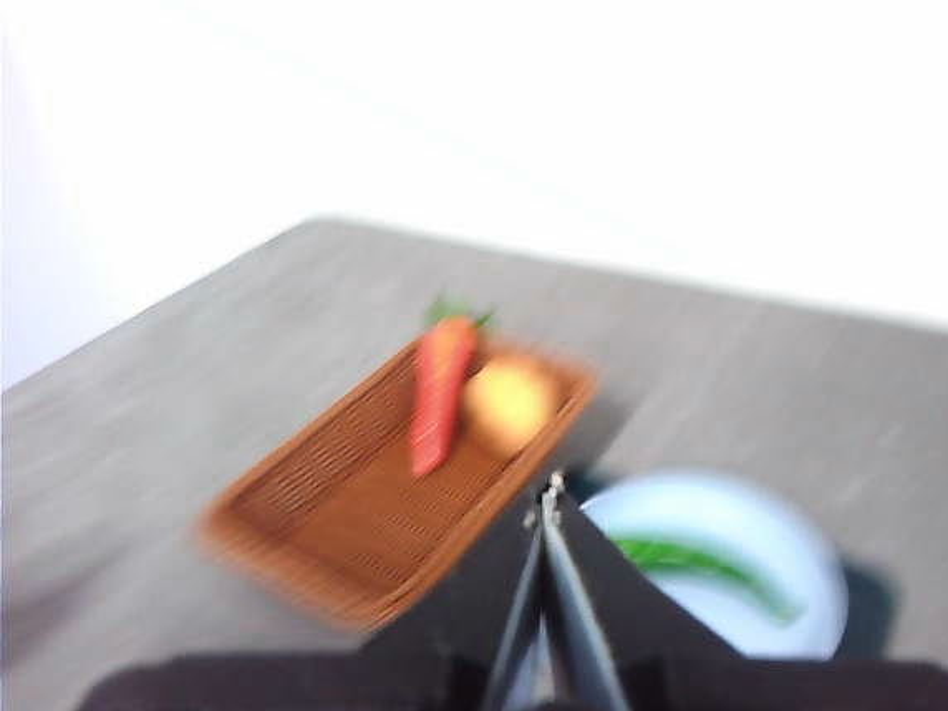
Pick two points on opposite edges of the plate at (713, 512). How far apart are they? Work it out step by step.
Physical size ~ 17.3 cm
Edges: (639, 478), (839, 638)
Size in the image = sqrt((839 - 639)**2 + (638 - 478)**2) = 256 px
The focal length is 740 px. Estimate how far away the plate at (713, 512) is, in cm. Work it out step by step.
Depth = focal length * physical size / size in the image = 740 * 17.3 / 256 = 50.0 cm
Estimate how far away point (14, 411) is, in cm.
77.6
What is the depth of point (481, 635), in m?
0.08
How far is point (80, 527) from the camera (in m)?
0.63
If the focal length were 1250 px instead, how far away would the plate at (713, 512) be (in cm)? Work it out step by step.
Depth = focal length * physical size / size in the image = 1250 * 17.3 / 256 = 84.5 cm
